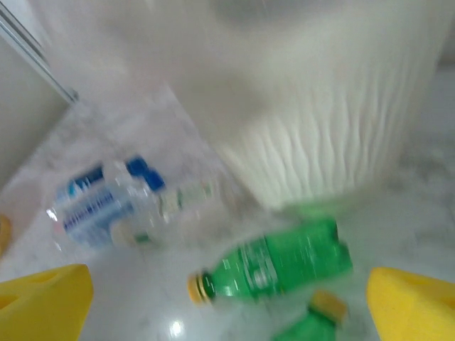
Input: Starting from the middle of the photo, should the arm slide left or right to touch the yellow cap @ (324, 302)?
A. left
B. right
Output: B
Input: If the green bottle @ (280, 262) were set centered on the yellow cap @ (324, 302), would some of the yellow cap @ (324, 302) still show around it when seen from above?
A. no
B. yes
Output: A
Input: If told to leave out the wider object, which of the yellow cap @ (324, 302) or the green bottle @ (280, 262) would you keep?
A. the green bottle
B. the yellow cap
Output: B
